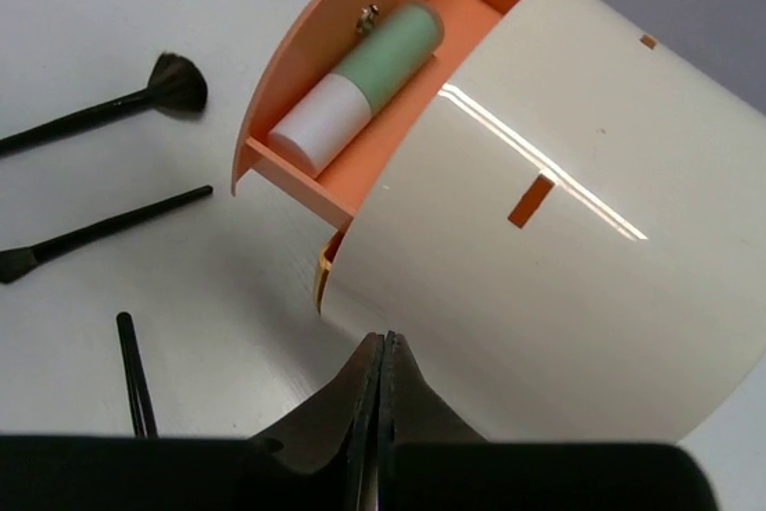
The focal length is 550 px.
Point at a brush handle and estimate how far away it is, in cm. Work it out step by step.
Location: (49, 250)
Edge pixels: (35, 255), (211, 191)
Span in the image = √((211 − 35)² + (255 − 191)²) = 187 px
True span ≈ 14.0 cm
Distance from the camera = focal length × true span ÷ span in the image = 550 × 14.0 ÷ 187 = 41.2 cm
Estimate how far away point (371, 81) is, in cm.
26.7
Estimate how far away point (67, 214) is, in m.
0.432
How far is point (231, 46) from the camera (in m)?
0.516
